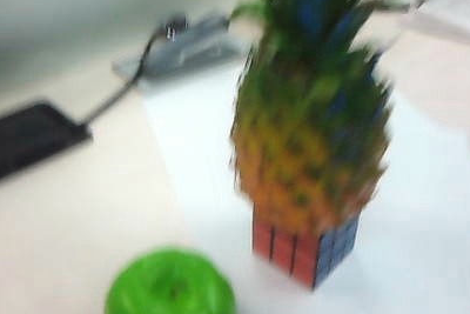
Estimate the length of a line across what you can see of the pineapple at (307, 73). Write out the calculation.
Actual size ≈ 7.6 cm
Edge pixels: (243, 72), (374, 75)
Size in the image = sqrt((374 - 243)^2 + (75 - 72)^2) = 131 px
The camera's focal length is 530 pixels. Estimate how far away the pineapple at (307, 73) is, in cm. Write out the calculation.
Distance from the camera = focal length * actual size / size in the image = 530 * 7.6 / 131 = 30.7 cm
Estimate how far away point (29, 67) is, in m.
0.651
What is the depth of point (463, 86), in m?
0.621
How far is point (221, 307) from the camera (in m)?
0.308
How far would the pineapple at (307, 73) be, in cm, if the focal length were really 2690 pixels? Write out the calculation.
Distance from the camera = focal length * actual size / size in the image = 2690 * 7.6 / 131 = 156.1 cm
